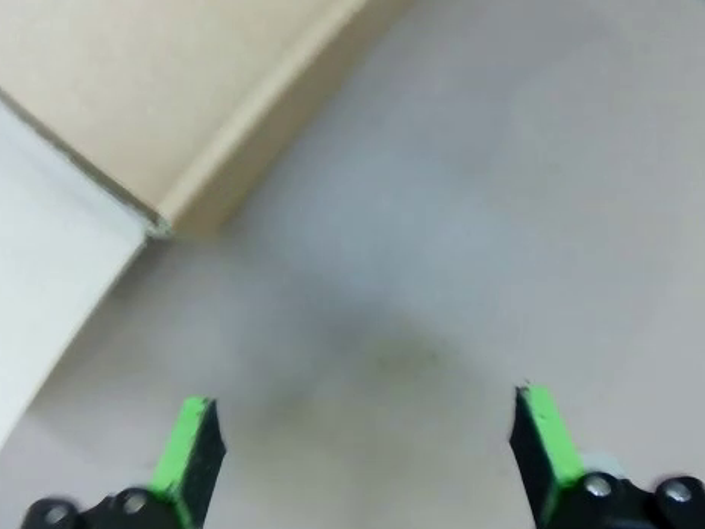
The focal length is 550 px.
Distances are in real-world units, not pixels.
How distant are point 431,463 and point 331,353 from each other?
80 mm

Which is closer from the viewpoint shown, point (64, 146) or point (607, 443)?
point (64, 146)

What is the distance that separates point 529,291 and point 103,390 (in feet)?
0.745

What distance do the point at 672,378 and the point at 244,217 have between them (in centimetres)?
26.4

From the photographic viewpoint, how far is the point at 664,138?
285 mm

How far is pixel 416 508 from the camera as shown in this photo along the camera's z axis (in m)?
0.277

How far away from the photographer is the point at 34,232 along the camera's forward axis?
6.26 inches

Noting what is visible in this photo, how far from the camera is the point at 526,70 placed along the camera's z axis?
0.275m

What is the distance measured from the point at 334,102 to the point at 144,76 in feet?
0.438

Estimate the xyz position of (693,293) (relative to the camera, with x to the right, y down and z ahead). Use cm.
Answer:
(20.7, 1.9, 29.0)

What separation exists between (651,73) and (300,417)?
0.281 m

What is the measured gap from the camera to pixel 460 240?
274 mm

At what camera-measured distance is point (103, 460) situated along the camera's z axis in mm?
260

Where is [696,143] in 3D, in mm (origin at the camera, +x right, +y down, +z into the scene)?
(213, -73, 288)

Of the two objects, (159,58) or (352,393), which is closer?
(159,58)

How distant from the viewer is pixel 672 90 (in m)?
0.285

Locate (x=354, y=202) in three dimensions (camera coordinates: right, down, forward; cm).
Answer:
(0.1, -3.0, 26.8)

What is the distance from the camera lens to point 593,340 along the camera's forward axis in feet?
0.929

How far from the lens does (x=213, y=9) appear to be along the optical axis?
0.480ft

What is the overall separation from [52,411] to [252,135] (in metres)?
0.194

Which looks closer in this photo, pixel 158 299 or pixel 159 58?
pixel 159 58
